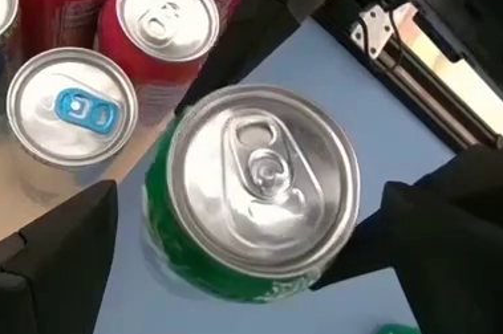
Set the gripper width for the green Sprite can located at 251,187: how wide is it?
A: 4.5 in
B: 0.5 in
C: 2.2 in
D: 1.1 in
C: 2.2 in
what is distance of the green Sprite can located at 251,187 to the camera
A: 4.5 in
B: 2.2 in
A: 4.5 in
